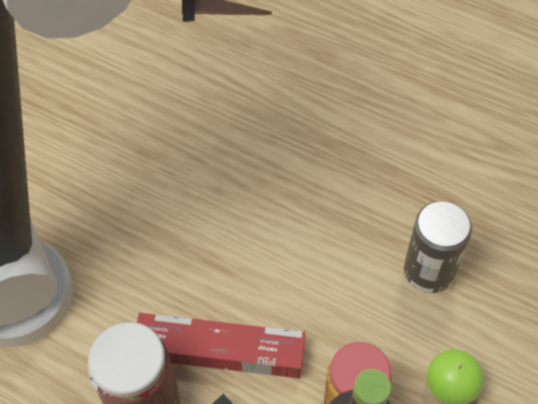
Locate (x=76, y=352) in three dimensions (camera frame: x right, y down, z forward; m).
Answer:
(-0.234, 0.183, 1.075)

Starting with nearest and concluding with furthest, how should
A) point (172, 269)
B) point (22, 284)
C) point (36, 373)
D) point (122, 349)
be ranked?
point (122, 349) < point (22, 284) < point (36, 373) < point (172, 269)

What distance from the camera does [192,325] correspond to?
41.49 inches

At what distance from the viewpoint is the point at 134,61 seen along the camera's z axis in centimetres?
131.2

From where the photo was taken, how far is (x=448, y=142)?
122.9 centimetres

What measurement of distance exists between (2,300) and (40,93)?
1.293 feet

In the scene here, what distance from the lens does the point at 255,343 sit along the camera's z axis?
1041 mm

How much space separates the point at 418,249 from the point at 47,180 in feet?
1.681

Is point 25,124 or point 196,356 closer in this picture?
point 196,356

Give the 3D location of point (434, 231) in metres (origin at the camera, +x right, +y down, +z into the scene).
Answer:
(0.190, 0.033, 1.017)

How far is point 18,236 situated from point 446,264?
0.489 meters

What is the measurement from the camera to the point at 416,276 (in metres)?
1.085

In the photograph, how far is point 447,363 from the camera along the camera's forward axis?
1.002m

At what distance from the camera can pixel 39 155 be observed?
1.226 metres

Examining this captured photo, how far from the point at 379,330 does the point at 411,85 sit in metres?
0.388

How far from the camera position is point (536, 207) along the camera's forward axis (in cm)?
117.3

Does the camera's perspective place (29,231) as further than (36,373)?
No
